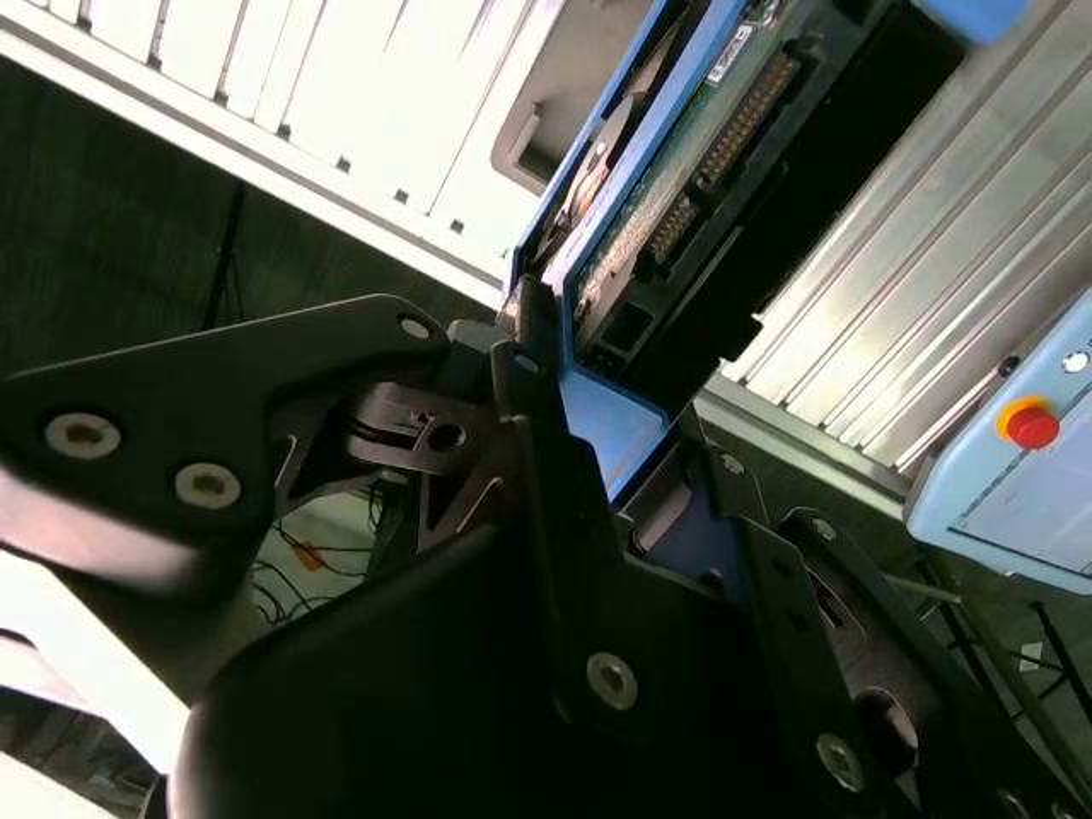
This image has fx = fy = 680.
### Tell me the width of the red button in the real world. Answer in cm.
3 cm.

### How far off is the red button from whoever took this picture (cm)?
45 cm.

